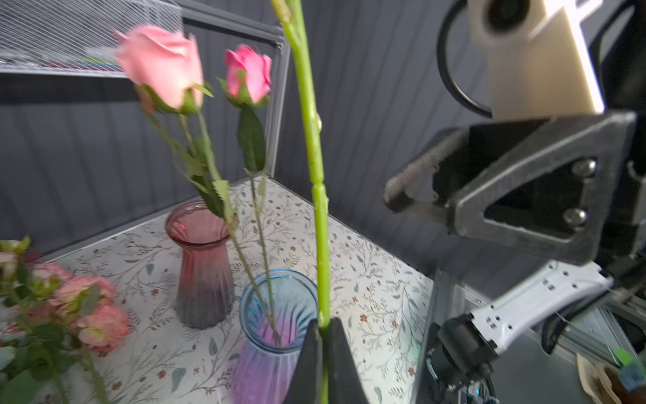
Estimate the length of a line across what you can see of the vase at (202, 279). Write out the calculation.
Real size ≈ 22.3 cm
Edge pixels: (193, 201), (208, 327)
Apparent size = √((208 − 193)² + (327 − 201)²) = 127 px
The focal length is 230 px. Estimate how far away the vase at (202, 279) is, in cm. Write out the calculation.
Depth = focal length × real size / apparent size = 230 × 22.3 / 127 = 40.4 cm
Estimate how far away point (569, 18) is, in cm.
10.5
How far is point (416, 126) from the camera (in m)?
0.622
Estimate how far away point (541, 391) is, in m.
0.499
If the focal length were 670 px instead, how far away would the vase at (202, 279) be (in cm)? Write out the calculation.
Depth = focal length × real size / apparent size = 670 × 22.3 / 127 = 117.6 cm
